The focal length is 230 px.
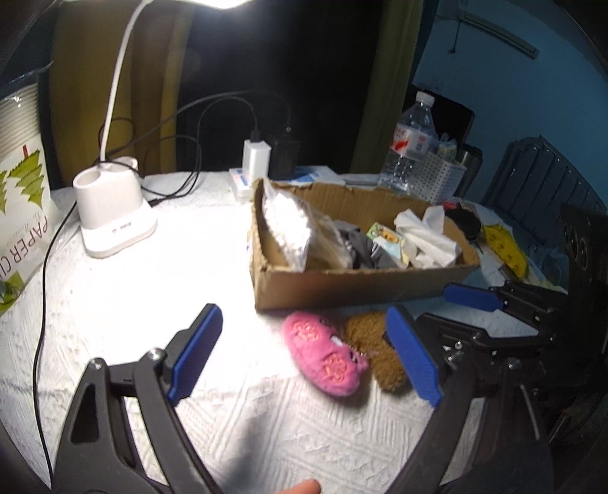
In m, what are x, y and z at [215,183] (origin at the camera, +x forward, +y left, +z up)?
(0.348, 0.139, 0.099)

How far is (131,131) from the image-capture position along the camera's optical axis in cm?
32.0

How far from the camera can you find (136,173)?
0.226 metres

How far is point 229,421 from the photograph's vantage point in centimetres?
12.3

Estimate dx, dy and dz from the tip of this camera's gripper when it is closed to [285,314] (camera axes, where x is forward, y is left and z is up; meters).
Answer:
(0.076, 0.015, -0.029)

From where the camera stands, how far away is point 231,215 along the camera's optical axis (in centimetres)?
29.9

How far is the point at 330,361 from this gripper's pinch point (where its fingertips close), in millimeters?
54

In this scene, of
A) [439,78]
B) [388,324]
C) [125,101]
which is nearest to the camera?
[388,324]

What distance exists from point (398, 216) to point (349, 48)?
2.674 ft

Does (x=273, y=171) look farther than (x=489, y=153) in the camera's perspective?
No

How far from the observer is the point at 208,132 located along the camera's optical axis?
625mm

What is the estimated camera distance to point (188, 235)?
0.251m

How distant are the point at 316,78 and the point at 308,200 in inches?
27.67

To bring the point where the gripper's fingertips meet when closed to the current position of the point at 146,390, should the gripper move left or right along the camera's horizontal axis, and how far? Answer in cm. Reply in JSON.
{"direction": "left", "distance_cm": 4.9}

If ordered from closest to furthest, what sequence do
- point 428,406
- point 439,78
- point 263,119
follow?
1. point 428,406
2. point 263,119
3. point 439,78

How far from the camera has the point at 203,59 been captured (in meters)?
0.453

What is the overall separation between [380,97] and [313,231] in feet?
3.074

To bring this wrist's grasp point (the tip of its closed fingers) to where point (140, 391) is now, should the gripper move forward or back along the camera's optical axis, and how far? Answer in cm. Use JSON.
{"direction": "back", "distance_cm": 8.1}

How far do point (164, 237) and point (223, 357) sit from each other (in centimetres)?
16.0

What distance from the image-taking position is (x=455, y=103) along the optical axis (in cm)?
126.4

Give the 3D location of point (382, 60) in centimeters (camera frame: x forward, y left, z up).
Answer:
(68.2, -32.6, 74.7)

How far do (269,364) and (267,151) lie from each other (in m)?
0.254

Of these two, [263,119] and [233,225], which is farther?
[263,119]

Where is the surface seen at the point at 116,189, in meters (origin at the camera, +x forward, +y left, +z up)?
(0.203, 0.217, 0.066)

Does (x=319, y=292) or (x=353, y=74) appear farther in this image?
(x=353, y=74)

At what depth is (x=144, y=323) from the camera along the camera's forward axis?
15.9 cm

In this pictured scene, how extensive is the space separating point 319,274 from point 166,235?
19.2cm
